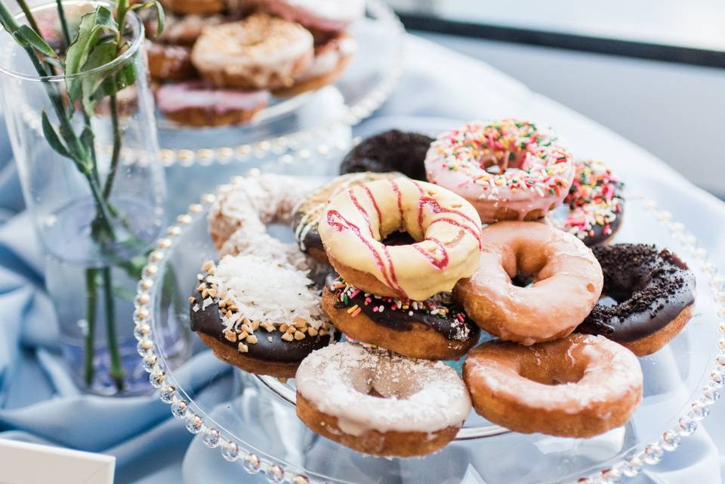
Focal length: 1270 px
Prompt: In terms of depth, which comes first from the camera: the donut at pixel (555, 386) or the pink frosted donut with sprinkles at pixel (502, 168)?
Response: the donut

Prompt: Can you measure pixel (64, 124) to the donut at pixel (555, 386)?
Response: 12.2 inches

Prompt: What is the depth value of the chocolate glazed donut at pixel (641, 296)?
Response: 27.9 inches

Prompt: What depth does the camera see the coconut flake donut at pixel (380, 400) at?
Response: 25.4 inches

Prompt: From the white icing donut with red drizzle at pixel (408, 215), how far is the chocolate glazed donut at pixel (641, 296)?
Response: 5.4 inches

